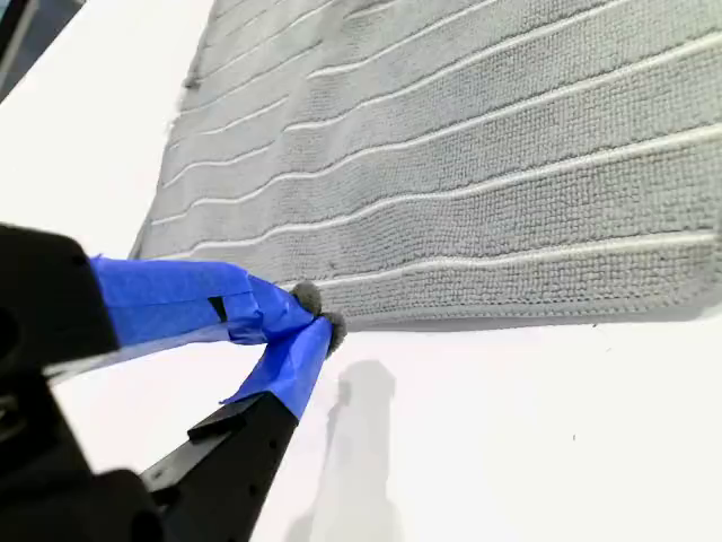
Prompt: What depth would a depth sensor at the camera report for the towel seen at column 474, row 169 in cm?
Response: Around 15.4 cm.

Prompt: Is it the case that the point at column 553, row 253 is closer to the camera than the point at column 441, row 210?
Response: Yes.

Prompt: Depth reading at the point at column 510, row 190 in cm?
Response: Around 14.4 cm.

Prompt: Compute the depth of the point at column 635, row 133 in camera coordinates. [cm]
Response: Around 12.7 cm.

Prompt: distance from camera to the point at column 670, row 209 in cm?
Response: Around 11.8 cm.

